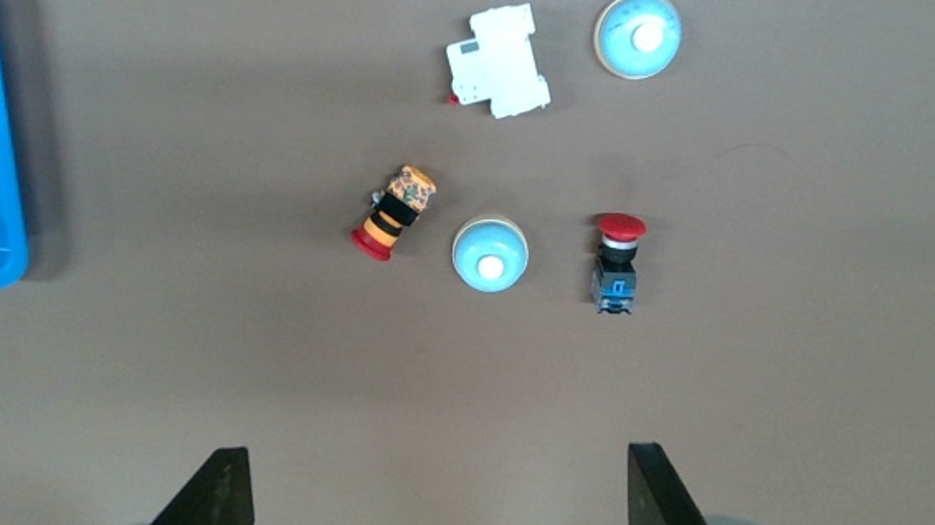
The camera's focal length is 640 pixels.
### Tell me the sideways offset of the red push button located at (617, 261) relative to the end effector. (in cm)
right 12.4

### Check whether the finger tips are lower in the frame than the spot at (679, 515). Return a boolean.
False

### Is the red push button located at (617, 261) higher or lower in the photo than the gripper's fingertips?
Higher

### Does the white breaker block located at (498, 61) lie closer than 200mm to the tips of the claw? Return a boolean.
False

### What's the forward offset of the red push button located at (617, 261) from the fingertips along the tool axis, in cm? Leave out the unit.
35.4

